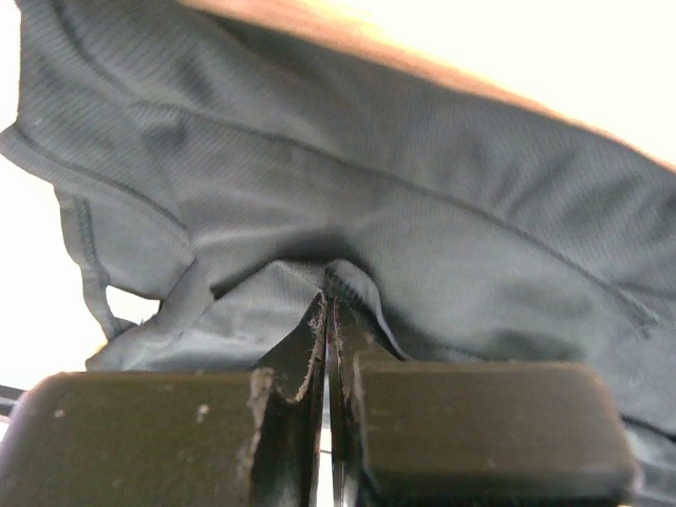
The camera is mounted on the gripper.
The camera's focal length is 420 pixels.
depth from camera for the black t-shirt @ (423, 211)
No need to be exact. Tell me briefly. Its depth is about 13 cm.
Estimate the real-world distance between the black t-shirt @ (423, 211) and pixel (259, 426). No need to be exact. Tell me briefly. They're about 11 cm apart.
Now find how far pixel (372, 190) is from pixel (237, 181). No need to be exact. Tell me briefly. 4 cm
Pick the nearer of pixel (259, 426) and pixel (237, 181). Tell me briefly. It looks like pixel (259, 426) is nearer.
